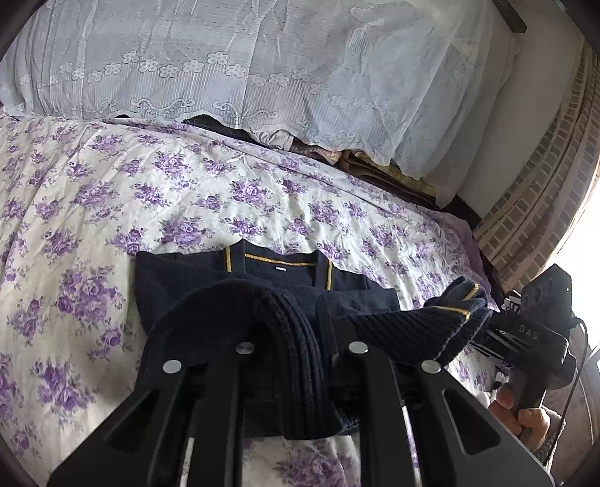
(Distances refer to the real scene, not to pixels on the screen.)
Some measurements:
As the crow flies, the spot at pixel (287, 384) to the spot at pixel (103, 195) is 13.3 inches.
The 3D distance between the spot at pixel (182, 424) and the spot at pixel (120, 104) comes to 26.8 inches.
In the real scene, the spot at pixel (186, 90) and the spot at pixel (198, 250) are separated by 17.1 inches, point to point.
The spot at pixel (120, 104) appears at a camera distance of 15.3 inches.
